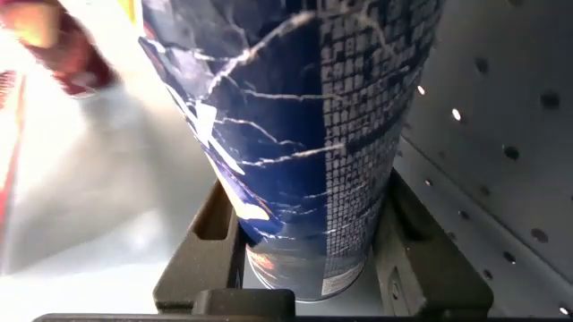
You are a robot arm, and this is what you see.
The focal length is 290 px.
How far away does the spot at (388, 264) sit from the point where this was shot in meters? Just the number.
0.093
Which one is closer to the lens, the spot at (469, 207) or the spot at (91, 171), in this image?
spot at (469, 207)
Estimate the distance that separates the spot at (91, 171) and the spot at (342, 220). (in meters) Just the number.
0.277
